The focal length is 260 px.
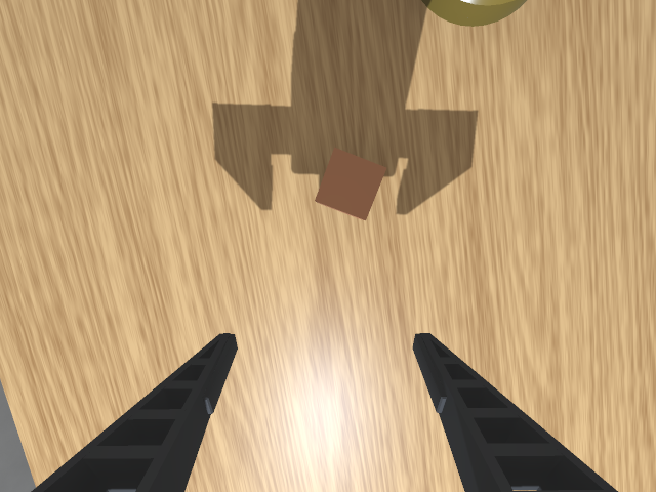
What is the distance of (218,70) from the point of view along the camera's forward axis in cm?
17.6

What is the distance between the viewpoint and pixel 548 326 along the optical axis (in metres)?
0.192

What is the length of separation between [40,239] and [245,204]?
0.158 metres

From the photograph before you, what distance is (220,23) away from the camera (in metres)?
0.172

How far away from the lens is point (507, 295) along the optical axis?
0.624 ft

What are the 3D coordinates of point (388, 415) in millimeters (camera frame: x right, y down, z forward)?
(48, 134, 204)

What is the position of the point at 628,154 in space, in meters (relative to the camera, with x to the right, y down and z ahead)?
(0.205, -0.062, 0.176)

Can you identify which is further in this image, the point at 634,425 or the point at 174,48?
the point at 634,425

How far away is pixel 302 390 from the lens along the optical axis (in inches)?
8.01

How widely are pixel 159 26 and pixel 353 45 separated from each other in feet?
0.428

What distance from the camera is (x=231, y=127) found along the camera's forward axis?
0.591ft

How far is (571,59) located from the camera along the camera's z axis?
17.0cm

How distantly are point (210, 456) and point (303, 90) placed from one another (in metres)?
0.293

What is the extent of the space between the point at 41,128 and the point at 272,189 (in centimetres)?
16.9

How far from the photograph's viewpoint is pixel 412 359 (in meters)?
0.198

